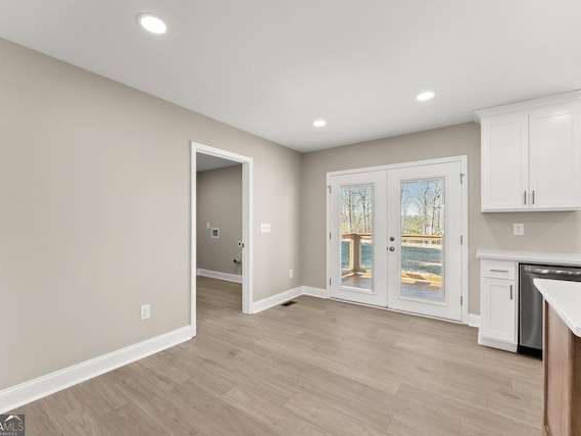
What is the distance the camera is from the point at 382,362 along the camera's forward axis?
251cm

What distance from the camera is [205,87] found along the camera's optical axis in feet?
8.38

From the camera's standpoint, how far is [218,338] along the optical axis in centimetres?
301

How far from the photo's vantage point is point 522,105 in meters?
2.86

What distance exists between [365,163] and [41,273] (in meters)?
4.00

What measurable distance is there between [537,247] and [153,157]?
168 inches

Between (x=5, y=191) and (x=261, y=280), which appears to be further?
(x=261, y=280)

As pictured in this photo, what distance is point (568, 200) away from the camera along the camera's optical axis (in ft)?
8.87

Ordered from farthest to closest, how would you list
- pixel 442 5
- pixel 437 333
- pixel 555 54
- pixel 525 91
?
pixel 437 333, pixel 525 91, pixel 555 54, pixel 442 5

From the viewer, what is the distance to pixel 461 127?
350 centimetres

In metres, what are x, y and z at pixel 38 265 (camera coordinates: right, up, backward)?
(-1.89, -0.36, -1.98)

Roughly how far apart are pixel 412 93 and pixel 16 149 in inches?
132

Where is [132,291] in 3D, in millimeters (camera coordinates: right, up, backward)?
(-1507, -699, -2534)

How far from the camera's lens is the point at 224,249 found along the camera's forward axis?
20.3ft

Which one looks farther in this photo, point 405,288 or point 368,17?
point 405,288

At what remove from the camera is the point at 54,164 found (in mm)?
2070

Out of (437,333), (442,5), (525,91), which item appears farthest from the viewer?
(437,333)

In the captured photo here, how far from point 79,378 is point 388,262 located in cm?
374

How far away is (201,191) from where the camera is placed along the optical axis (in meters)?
6.61

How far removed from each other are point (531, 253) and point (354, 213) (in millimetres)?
2168

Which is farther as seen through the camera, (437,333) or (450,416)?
(437,333)

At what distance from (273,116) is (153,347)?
2.85m

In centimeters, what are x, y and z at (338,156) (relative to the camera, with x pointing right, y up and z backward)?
(81, 103, -454)
